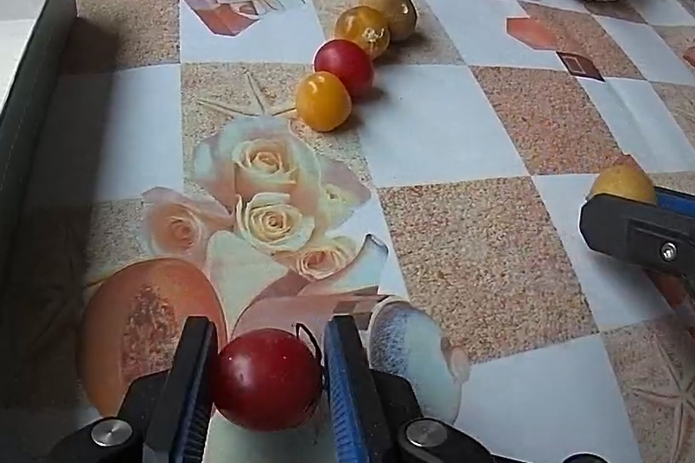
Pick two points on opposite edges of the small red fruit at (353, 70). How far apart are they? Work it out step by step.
Real size ≈ 2.4 cm
Edge pixels: (322, 46), (372, 84)
Size in pixels = √((372 − 322)² + (84 − 46)²) = 63 px
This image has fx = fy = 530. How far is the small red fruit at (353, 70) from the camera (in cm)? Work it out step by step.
Distance from the camera = focal length × real size / size in pixels = 530 × 2.4 / 63 = 20.2 cm
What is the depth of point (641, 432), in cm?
12.7
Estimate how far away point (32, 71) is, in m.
0.162
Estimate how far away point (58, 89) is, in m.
0.197
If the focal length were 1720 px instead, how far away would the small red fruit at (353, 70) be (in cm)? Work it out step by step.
Distance from the camera = focal length × real size / size in pixels = 1720 × 2.4 / 63 = 65.5 cm
